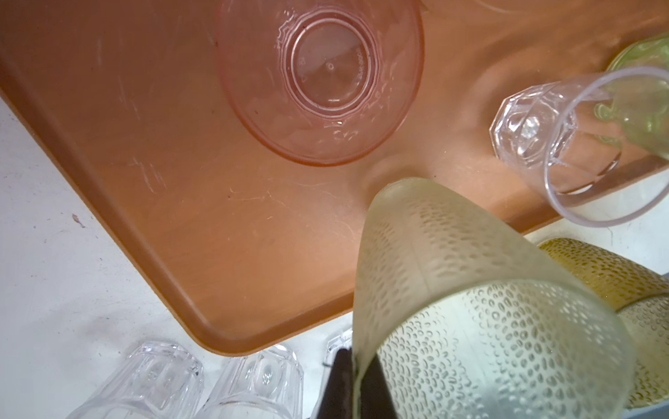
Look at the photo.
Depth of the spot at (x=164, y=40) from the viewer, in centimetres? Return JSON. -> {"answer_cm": 17.7}
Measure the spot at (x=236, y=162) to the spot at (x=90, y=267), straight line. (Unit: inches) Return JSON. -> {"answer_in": 5.5}
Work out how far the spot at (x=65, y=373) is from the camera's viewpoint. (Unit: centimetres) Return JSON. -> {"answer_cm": 27.7}
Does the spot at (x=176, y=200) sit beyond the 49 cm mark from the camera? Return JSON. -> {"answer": false}
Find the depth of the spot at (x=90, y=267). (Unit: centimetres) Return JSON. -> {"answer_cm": 23.8}
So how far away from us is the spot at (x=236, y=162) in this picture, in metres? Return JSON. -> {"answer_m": 0.201}
